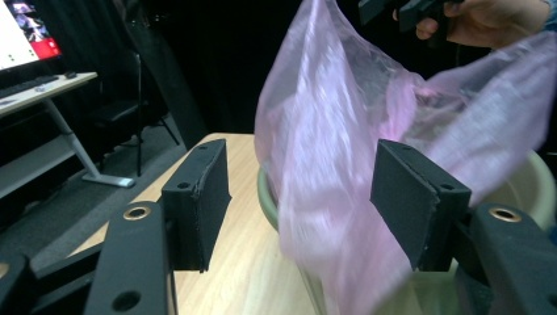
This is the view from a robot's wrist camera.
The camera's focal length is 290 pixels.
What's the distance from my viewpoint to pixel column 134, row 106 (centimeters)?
Roughly 194.3 centimeters from the viewpoint.
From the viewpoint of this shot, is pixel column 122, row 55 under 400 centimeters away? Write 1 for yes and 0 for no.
1
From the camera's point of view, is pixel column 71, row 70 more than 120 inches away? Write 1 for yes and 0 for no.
0
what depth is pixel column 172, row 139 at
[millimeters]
Its depth is about 2396 millimeters.
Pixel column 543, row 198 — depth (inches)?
Estimated at 6.9 inches.
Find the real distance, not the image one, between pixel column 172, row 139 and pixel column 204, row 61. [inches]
I'd say 42.2 inches.
